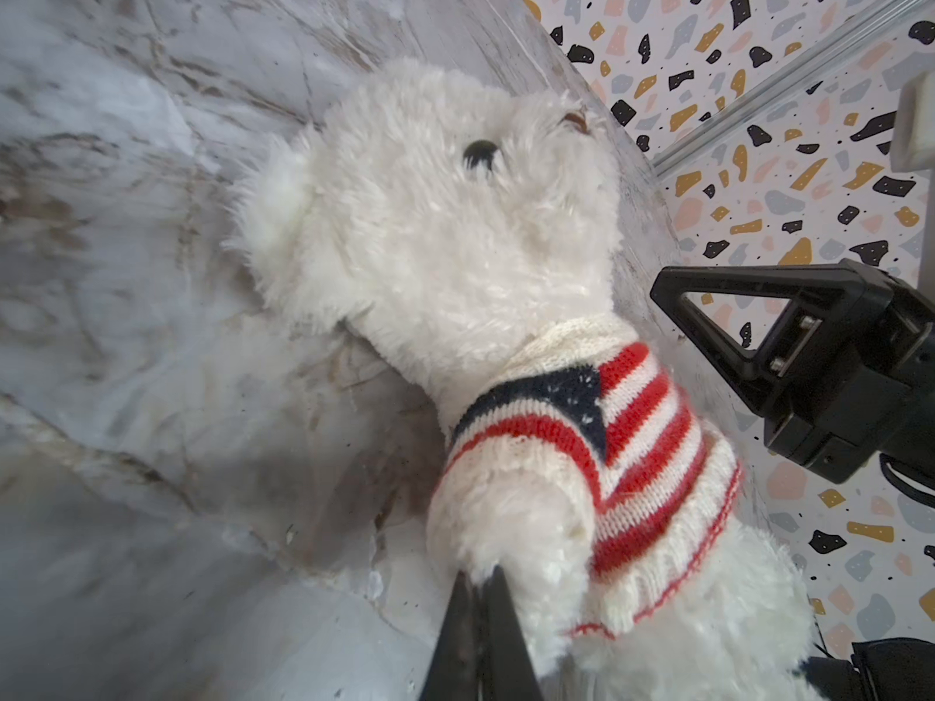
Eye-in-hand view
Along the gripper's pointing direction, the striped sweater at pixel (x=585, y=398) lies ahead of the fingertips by 0.041 meters.
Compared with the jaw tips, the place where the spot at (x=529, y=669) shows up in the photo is lower.
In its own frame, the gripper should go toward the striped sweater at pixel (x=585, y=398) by 0.033 meters right and 0.027 meters up.
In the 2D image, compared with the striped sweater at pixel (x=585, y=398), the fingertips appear lower.
